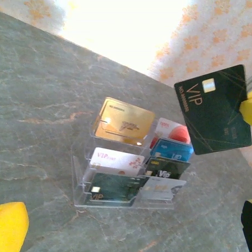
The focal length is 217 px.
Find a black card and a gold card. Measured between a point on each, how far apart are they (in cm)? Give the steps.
Black card: at (212, 109), depth ~ 18.2 cm
Gold card: at (123, 121), depth ~ 32.2 cm
Gap in the image plane ~ 8.1 cm
Depth gap = 32.2 - 18.2 = 14.0 cm
Total distance = sqrt(gap in the image plane**2 + depth gap**2) = sqrt(8.1**2 + 14.0**2) = 16.2 cm
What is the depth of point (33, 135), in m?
0.333
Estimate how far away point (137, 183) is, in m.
0.336
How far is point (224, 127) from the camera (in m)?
0.189
